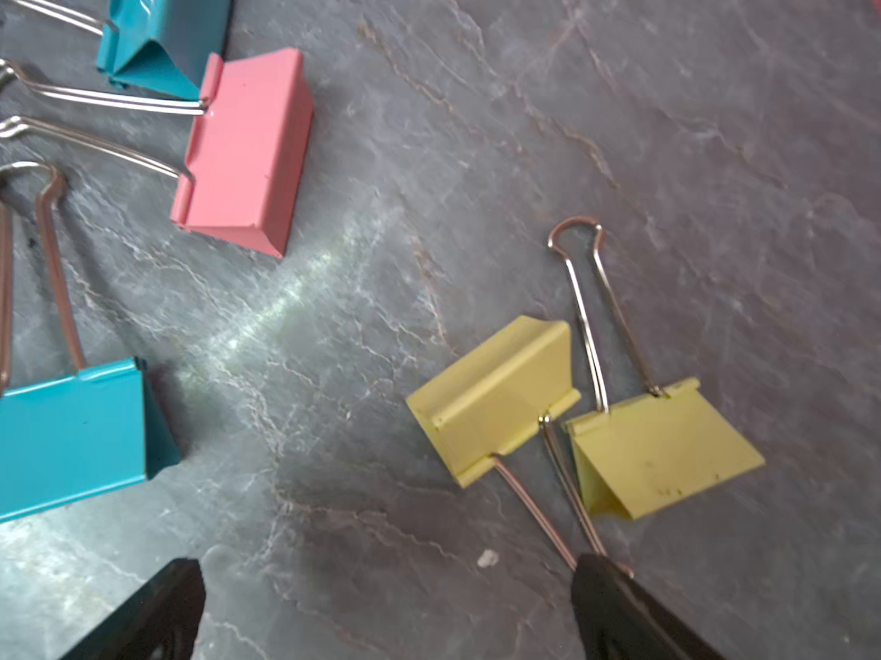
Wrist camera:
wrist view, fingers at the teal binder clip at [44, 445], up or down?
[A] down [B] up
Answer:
B
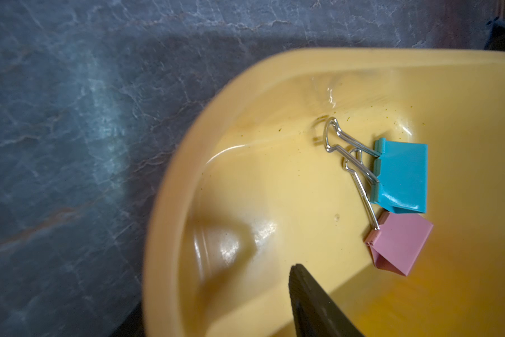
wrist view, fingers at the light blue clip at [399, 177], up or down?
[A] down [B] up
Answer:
B
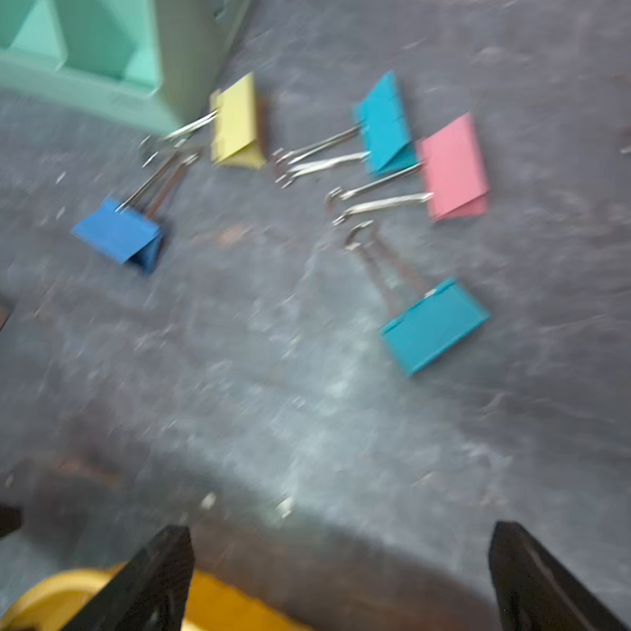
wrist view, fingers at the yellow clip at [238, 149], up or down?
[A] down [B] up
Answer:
B
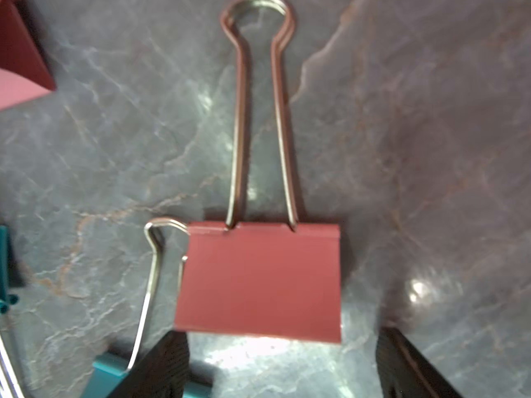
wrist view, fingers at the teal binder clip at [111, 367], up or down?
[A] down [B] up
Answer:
A
